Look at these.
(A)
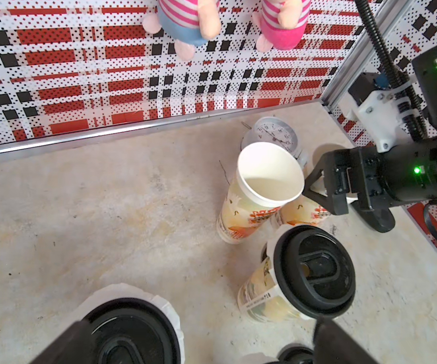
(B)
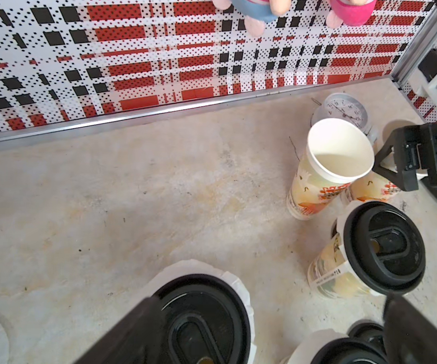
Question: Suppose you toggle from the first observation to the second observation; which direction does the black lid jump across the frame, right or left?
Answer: Right.

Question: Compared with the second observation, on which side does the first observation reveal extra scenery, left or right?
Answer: Right.

